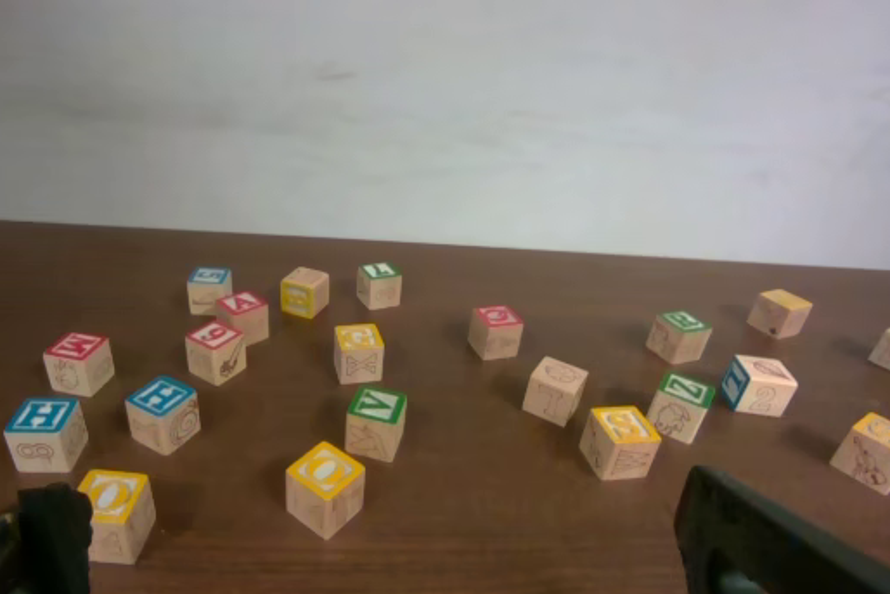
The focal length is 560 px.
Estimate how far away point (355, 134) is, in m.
0.578
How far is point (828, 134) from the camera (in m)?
0.571
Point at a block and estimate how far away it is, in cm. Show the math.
Pixel: (324, 477)
Edge pixels: (292, 464), (358, 513)
Size in the image = √((358 - 292)² + (513 - 464)²) = 82 px
Actual size ≈ 4.5 cm
Depth = focal length · actual size / size in the image = 560 · 4.5 / 82 = 30.7 cm
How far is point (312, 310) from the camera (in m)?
0.478
